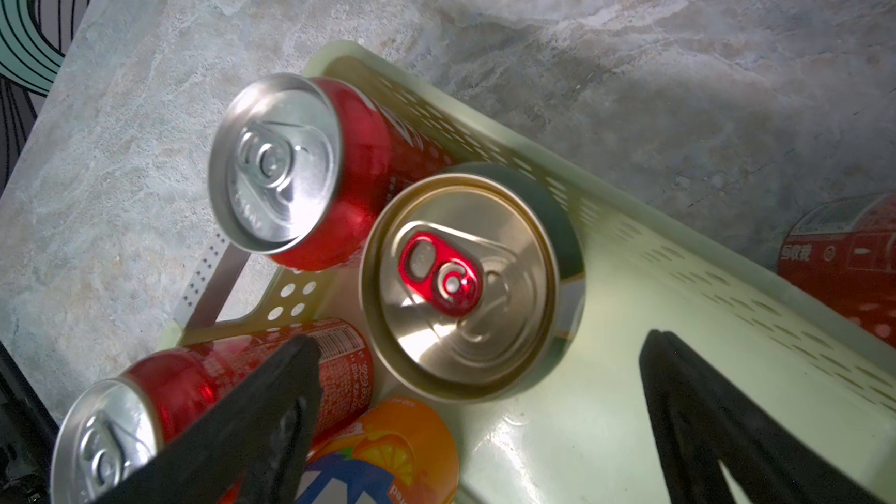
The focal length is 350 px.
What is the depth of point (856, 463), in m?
0.14
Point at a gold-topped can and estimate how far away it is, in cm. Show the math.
Location: (473, 270)
Endpoints: (364, 312), (581, 253)
Span in the image = sqrt((581 - 364)^2 + (312 - 253)^2) = 225 px
Actual span: about 7.1 cm
Distance = focal length * actual span / span in the image = 350 * 7.1 / 225 = 11.0 cm
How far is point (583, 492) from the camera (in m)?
0.17
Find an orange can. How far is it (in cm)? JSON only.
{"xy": [383, 471], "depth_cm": 15.0}
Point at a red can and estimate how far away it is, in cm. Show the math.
Location: (314, 156)
Endpoints: (259, 252), (366, 97)
Span in the image = sqrt((366 - 259)^2 + (252 - 97)^2) = 188 px
Actual span: about 6.1 cm
Distance = focal length * actual span / span in the image = 350 * 6.1 / 188 = 11.4 cm
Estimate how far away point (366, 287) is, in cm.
11.1
